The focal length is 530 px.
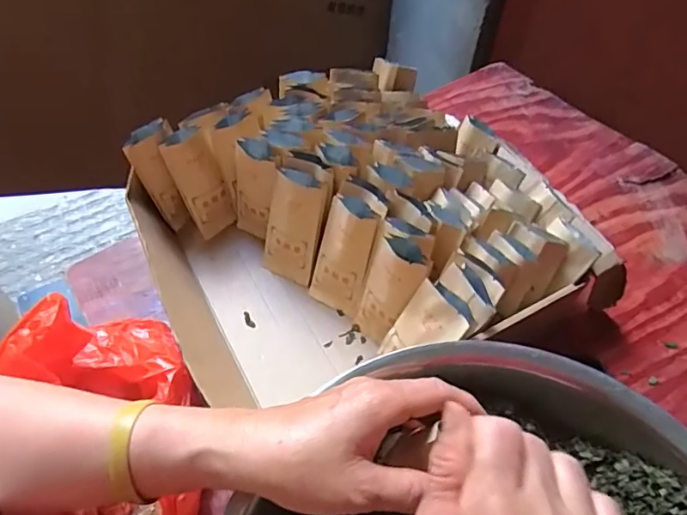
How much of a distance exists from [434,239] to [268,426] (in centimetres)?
21.2

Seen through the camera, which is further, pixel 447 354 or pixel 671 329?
pixel 671 329

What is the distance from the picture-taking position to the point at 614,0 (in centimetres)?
74.4

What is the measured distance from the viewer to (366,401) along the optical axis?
0.288m

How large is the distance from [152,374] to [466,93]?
20.71 inches

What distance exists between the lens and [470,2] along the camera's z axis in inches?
33.00

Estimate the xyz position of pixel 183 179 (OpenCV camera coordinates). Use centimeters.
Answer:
(-15.1, -7.3, 49.6)

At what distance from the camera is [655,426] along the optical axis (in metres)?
0.342

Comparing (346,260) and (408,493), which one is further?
(346,260)

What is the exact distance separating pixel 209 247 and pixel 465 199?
256mm

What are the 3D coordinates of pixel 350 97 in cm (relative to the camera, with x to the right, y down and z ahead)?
(0.7, -16.0, 52.8)

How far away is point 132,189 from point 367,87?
0.249m

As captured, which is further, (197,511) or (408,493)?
(197,511)

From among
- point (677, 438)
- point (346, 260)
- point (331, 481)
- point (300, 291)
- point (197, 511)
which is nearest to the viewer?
point (331, 481)

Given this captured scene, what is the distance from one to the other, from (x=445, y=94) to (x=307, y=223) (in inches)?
12.91

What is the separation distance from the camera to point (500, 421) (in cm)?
24.4

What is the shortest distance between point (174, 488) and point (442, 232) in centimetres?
27.2

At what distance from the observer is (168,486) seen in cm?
30.9

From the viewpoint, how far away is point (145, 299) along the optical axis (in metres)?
0.503

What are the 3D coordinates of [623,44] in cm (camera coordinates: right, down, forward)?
(41.8, -31.8, 78.5)

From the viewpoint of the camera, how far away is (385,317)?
0.455m

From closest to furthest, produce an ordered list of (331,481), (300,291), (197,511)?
(331,481)
(197,511)
(300,291)

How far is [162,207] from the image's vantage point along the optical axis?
1.711 ft
